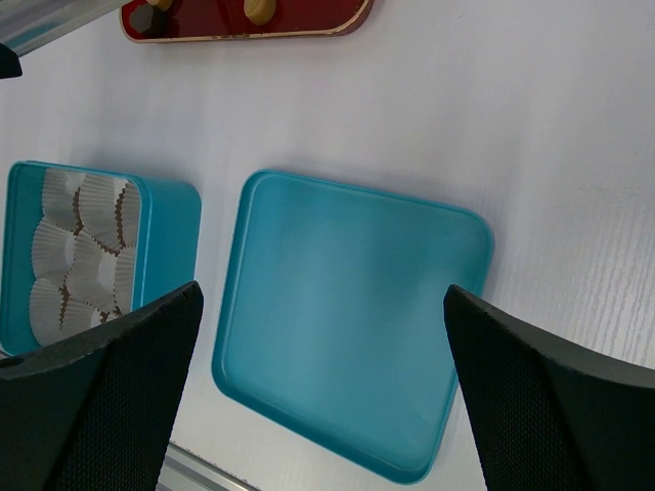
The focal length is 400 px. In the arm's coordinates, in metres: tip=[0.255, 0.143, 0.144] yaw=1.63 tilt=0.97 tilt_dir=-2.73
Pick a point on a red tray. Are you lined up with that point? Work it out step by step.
Red tray: pixel (194, 19)
Spot straight below the gripper: (411, 275)
Error right in the picture ≈ -0.182 m
Error up in the picture ≈ 0.210 m
Picture right, in the arm's axes = (cos(yaw), sin(yaw)) = (cos(1.63), sin(1.63)) = (-0.059, 0.998)
Picture up, in the arm's axes = (-sin(yaw), cos(yaw)) = (-0.998, -0.059)
Move = error right * picture right + error up * picture up = -0.182 * (-0.059, 0.998) + 0.210 * (-0.998, -0.059) = (-0.199, -0.194) m
Goal = tip + move = (0.255, 0.143) + (-0.199, -0.194) = (0.056, -0.051) m
Distance to move = sqrt((-0.199)^2 + (-0.194)^2) = 0.278 m
Lined up (within 0.02 m)? 0.278 >= 0.02, so no
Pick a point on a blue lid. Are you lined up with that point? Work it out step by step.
Blue lid: pixel (333, 348)
Spot straight below the gripper: (411, 275)
Error right in the picture ≈ -0.057 m
Error up in the picture ≈ -0.055 m
Picture right, in the arm's axes = (cos(yaw), sin(yaw)) = (cos(1.63), sin(1.63)) = (-0.059, 0.998)
Picture up, in the arm's axes = (-sin(yaw), cos(yaw)) = (-0.998, -0.059)
Move = error right * picture right + error up * picture up = -0.057 * (-0.059, 0.998) + (-0.055) * (-0.998, -0.059) = (0.058, -0.054) m
Goal = tip + move = (0.255, 0.143) + (0.058, -0.054) = (0.313, 0.089) m
Distance to move = sqrt(0.058^2 + (-0.054)^2) = 0.079 m
Lined up (within 0.02 m)? 0.079 >= 0.02, so no
